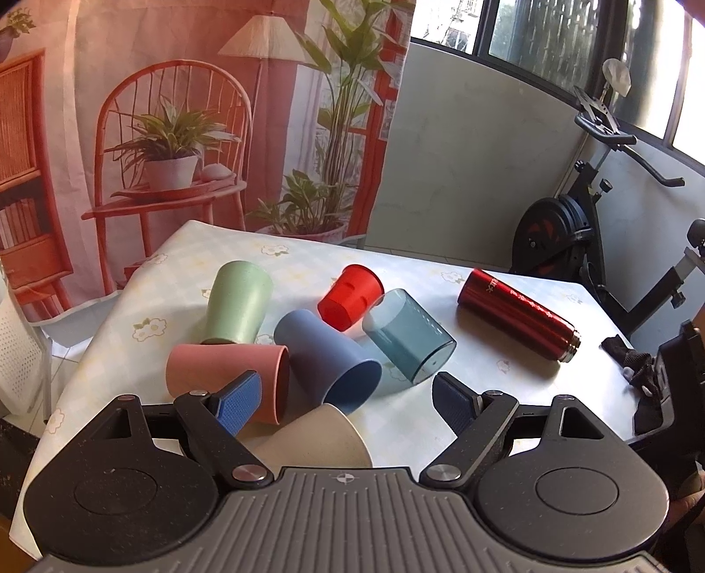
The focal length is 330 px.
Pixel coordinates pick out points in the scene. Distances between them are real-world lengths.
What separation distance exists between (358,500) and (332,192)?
107.0 cm

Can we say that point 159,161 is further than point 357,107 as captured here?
No

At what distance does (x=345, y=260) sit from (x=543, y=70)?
1.635 metres

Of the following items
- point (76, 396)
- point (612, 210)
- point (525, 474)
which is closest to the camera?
point (525, 474)

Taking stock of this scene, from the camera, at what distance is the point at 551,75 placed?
3.880 feet

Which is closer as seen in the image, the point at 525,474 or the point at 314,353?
the point at 525,474

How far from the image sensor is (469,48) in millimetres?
1114

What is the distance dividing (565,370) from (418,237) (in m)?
1.249

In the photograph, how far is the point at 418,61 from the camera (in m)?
1.065

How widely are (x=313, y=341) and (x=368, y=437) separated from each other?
10.7cm

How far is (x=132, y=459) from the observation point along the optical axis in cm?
5.7

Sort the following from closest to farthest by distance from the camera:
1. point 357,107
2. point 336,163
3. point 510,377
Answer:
point 510,377, point 357,107, point 336,163

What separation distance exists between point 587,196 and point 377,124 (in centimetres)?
85.8

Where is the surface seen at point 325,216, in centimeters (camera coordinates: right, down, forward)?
(-7.0, -27.4, 109.0)

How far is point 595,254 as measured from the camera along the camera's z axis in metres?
0.961

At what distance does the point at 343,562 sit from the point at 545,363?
0.484 meters

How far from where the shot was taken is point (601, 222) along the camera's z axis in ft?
3.784

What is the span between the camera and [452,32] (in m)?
1.070

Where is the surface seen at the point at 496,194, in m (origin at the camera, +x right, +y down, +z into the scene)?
(0.736, -0.509, 1.443)

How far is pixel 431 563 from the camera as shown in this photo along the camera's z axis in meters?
0.037

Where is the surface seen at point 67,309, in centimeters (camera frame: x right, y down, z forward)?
(-77.9, 3.1, 67.2)

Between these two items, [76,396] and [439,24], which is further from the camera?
[439,24]

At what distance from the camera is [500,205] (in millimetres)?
1478
